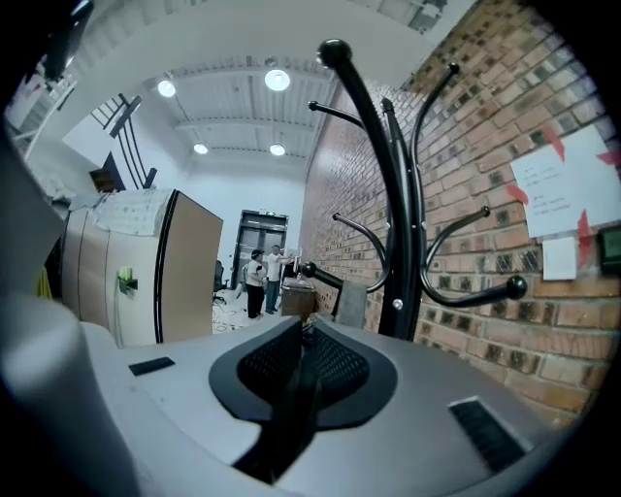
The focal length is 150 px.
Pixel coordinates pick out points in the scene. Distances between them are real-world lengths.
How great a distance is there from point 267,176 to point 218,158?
7.183ft

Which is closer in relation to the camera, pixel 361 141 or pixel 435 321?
pixel 435 321

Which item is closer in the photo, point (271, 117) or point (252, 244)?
point (271, 117)

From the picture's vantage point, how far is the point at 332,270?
1589 mm

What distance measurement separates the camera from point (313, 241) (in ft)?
8.954

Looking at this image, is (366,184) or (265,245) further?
(265,245)

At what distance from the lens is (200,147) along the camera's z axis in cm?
413.7

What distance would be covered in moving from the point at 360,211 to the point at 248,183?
5.219 m

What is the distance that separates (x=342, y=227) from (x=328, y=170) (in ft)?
4.440

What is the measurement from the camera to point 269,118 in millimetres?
3689

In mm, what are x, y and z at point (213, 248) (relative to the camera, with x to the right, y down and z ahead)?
(-1163, 38, 1640)

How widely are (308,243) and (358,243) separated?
7.305 feet

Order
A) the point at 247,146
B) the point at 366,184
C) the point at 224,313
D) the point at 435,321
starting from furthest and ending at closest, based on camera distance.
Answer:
the point at 247,146
the point at 224,313
the point at 366,184
the point at 435,321

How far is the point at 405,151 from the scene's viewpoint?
0.630 feet

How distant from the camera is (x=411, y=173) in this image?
0.182 m

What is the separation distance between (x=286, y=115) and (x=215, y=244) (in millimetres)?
4408

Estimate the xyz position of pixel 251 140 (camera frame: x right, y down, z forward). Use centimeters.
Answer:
(-206.7, -389.5, 453.9)

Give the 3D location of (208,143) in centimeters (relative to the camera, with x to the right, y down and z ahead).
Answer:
(-391.4, -403.5, 440.2)

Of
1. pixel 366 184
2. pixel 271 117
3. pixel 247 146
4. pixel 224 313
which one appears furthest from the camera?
pixel 247 146

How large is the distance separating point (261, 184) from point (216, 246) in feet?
13.891

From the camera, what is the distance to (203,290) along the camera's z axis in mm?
1445

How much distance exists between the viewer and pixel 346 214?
1.370m

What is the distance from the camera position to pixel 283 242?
5.325 metres
